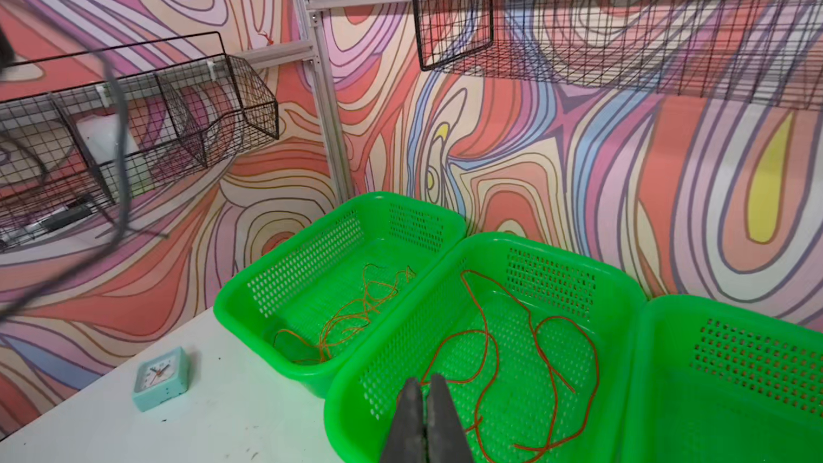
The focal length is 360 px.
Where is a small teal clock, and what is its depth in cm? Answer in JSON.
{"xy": [163, 372], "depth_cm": 52.0}
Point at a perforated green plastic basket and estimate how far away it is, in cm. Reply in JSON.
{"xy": [383, 235], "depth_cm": 77.8}
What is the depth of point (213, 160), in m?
0.673
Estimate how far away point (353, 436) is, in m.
0.372
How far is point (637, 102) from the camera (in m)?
0.440
